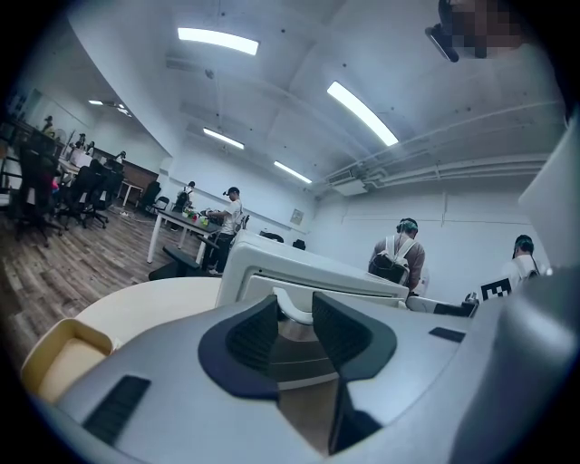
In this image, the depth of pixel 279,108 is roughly 2.3 meters.
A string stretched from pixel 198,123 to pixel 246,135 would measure 1.5 meters.
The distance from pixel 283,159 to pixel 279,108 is 1.7 meters.
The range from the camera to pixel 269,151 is 3.9 meters.
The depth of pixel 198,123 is 2.9 meters.
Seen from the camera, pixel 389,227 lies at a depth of 2.5 meters.
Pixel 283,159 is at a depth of 4.0 meters.
